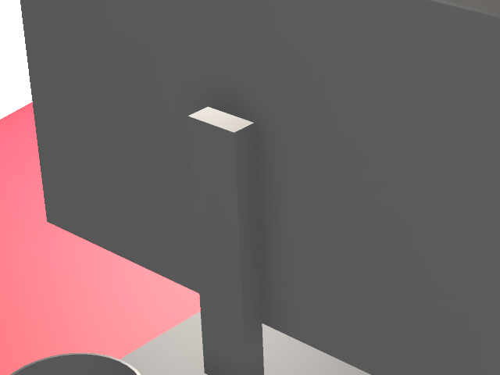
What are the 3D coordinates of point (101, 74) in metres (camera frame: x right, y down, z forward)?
(-0.140, -0.107, 1.274)

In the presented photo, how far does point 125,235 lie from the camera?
1345mm

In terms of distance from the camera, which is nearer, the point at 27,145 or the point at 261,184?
the point at 261,184

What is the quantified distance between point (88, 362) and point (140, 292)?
16.9 centimetres

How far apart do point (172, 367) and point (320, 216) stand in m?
0.260

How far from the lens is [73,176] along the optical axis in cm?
137.0

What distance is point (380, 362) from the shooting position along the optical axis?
1.152 m

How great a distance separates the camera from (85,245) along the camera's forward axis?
1.540m

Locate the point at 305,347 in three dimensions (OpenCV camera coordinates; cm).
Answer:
(5.4, 15.7, 132.3)

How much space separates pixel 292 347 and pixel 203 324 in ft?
0.357

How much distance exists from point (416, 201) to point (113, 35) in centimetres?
35.1

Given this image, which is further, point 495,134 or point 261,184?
point 261,184

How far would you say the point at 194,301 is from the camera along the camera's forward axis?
1.425 meters

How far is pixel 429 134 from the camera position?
1020 mm

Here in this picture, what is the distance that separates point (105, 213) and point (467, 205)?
45.6 centimetres

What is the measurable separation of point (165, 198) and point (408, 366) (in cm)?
29.5

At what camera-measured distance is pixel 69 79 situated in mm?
1313

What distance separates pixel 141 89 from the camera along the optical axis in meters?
1.241

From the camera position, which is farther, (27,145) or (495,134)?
(27,145)

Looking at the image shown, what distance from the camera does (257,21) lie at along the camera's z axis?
110.3cm

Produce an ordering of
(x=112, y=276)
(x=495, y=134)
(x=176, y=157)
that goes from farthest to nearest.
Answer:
(x=112, y=276)
(x=176, y=157)
(x=495, y=134)

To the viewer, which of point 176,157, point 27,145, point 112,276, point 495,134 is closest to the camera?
point 495,134

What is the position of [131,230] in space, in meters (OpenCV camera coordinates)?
(-0.117, 0.043, 1.334)
